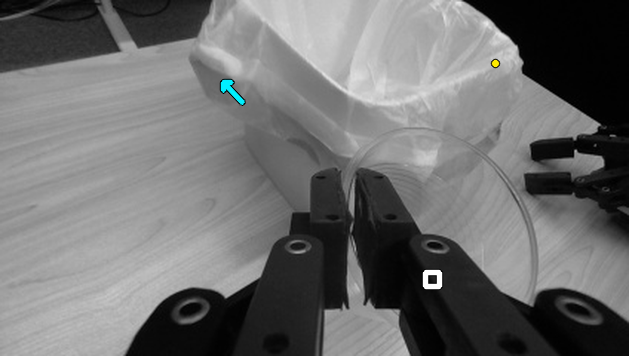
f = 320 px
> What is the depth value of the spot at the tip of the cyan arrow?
18.6 cm.
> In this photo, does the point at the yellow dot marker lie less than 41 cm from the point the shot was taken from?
Yes.
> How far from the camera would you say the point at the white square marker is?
6.2 cm.
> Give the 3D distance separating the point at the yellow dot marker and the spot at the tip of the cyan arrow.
16.5 cm.
